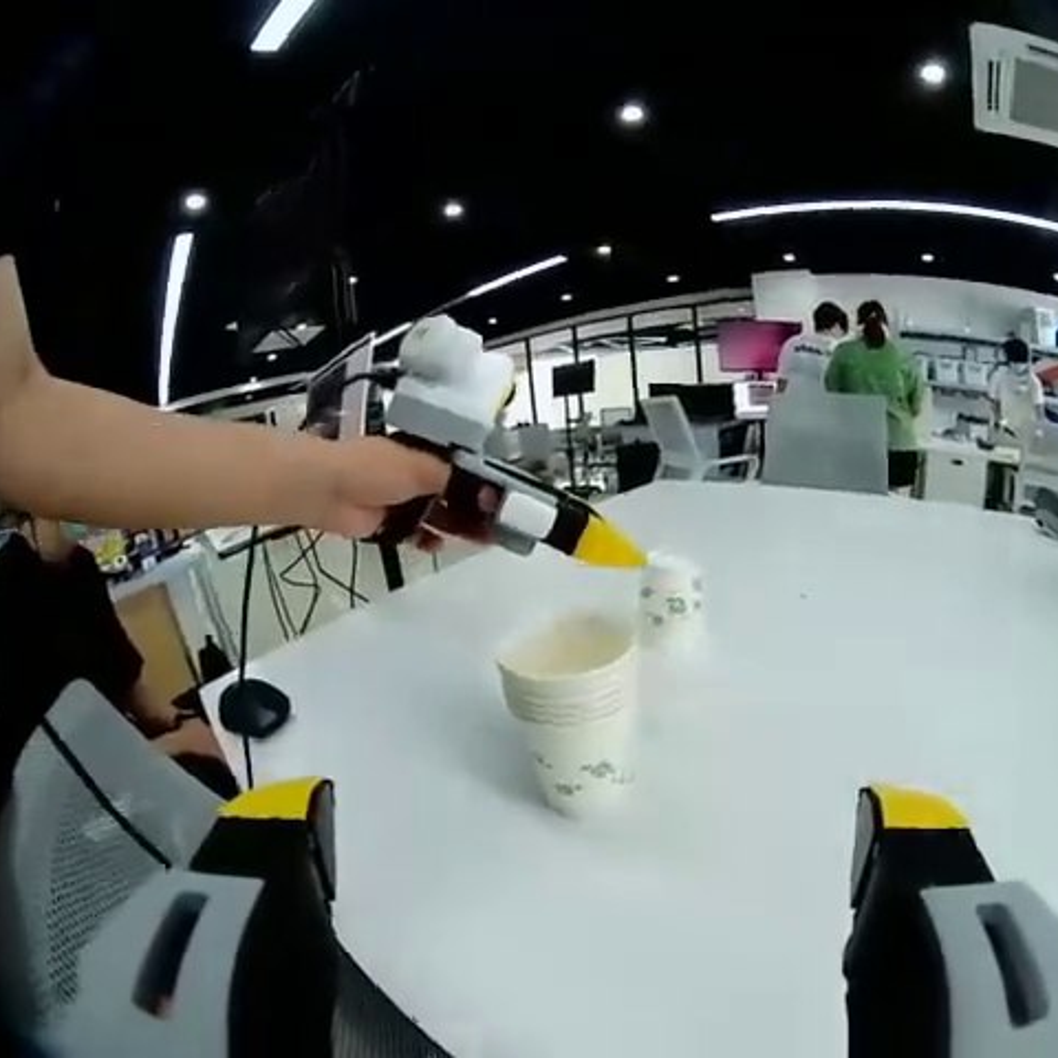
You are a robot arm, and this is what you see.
Give me the width of the cup at (668, 596), please. Report lengths in mm. Number only.
57
Check the length of the cup at (668, 596). Report lengths in mm. Number only.
86
Can you tell how far the cup at (668, 596) is from the camera in mm? Number only.
411
